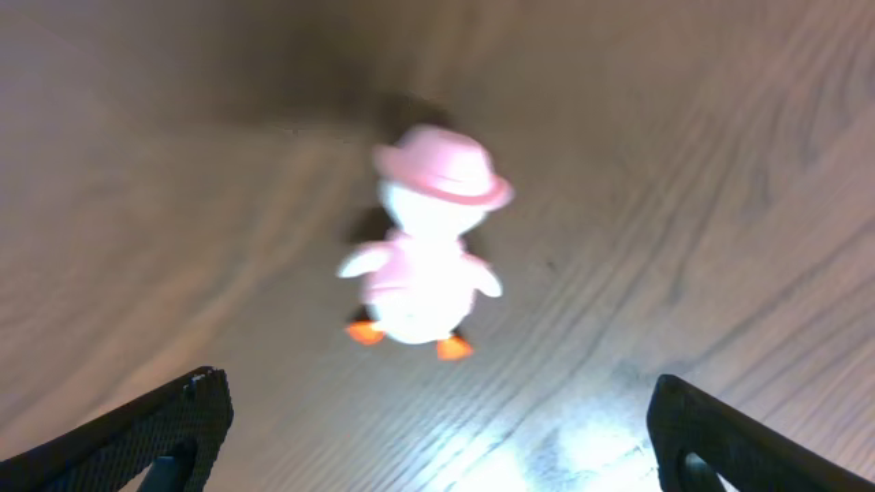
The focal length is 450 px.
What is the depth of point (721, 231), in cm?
25.3
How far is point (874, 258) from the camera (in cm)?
25.4
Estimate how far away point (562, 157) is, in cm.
25.1
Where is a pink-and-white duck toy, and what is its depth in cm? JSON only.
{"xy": [442, 186], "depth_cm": 19.9}
